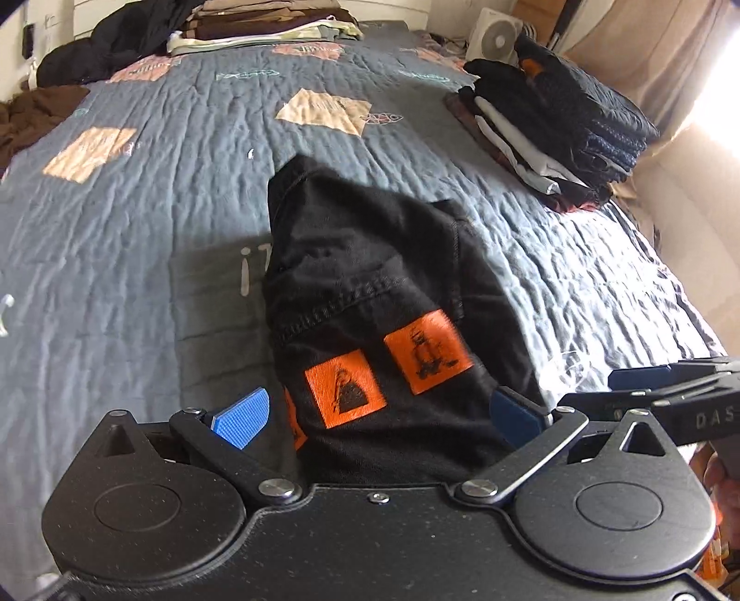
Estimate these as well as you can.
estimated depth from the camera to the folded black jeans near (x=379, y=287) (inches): 10.7
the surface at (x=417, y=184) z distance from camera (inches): 21.5
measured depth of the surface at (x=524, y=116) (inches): 23.7
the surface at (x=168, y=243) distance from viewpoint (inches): 15.0
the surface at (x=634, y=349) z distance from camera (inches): 17.4
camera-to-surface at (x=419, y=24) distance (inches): 51.1
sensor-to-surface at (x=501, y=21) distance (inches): 45.5
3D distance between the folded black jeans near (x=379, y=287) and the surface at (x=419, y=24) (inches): 68.2
